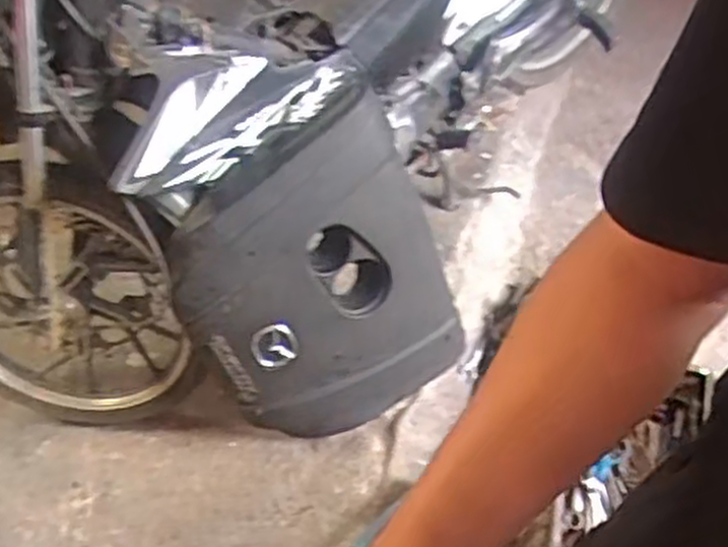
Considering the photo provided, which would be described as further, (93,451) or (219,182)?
(93,451)

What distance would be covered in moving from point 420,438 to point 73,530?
2.028 ft

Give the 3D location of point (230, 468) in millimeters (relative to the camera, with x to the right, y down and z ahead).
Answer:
(-236, 344, 1405)

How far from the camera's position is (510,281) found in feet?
5.61

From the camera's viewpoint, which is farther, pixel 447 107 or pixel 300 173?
pixel 447 107

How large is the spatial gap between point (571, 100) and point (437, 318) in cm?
96.3

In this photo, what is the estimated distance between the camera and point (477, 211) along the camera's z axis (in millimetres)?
1791

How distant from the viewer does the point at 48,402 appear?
4.682ft

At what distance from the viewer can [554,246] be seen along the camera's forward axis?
176.1 centimetres

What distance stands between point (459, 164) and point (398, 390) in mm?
643

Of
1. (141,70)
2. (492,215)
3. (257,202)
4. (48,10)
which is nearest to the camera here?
(48,10)

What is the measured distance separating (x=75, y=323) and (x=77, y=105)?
40.5cm

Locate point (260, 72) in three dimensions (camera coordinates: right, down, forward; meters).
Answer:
(-0.152, -0.295, 1.169)

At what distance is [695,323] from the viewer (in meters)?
0.43

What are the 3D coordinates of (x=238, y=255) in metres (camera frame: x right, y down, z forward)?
(-0.188, -0.026, 1.182)

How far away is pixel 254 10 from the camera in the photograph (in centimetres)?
223.1

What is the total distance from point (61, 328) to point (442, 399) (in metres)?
0.69

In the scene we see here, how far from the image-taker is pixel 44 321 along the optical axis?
1.22 metres

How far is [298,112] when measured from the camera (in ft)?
4.10

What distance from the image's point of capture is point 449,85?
151.3 centimetres

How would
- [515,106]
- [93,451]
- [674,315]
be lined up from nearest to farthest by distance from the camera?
[674,315], [93,451], [515,106]

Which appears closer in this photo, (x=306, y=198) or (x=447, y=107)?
(x=306, y=198)

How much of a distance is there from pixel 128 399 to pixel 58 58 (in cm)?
65.7
